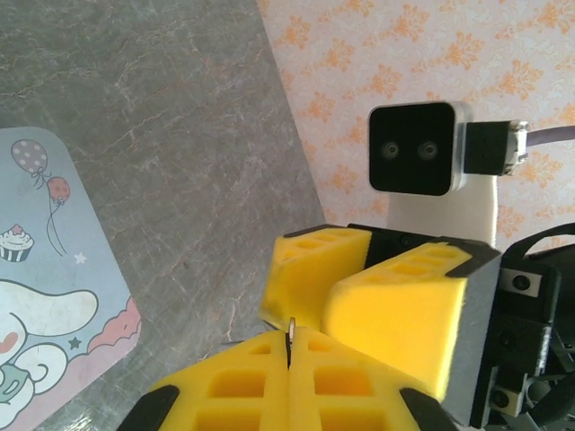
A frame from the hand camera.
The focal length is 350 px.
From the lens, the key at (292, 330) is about 9 centimetres away.
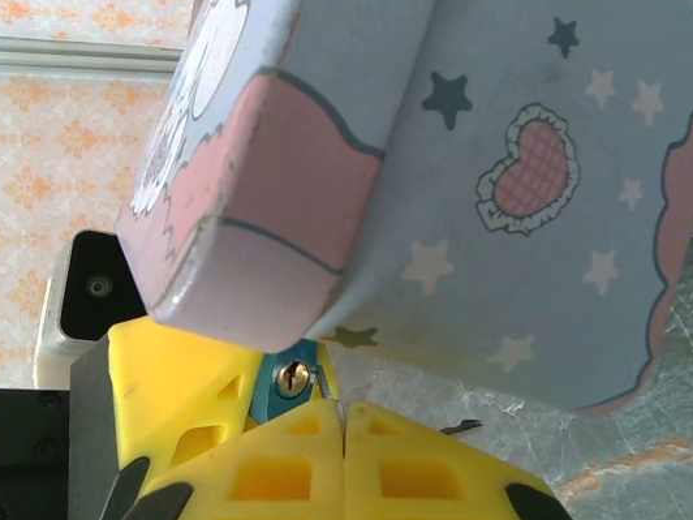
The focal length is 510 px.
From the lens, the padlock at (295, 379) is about 11 centimetres away.
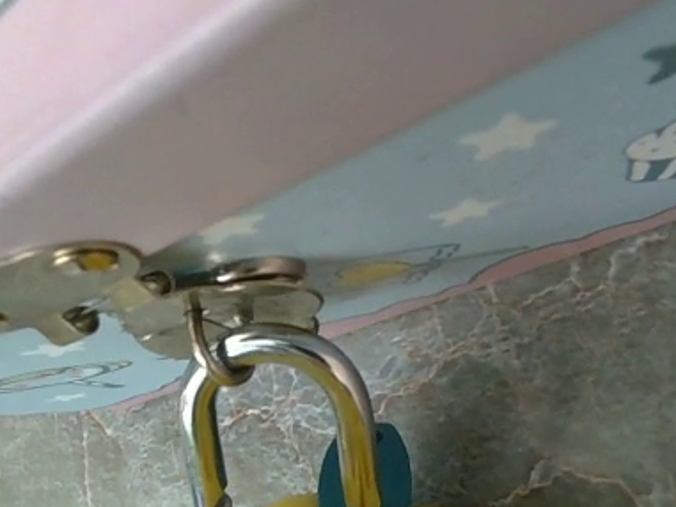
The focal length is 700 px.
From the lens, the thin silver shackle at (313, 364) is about 7 centimetres away.
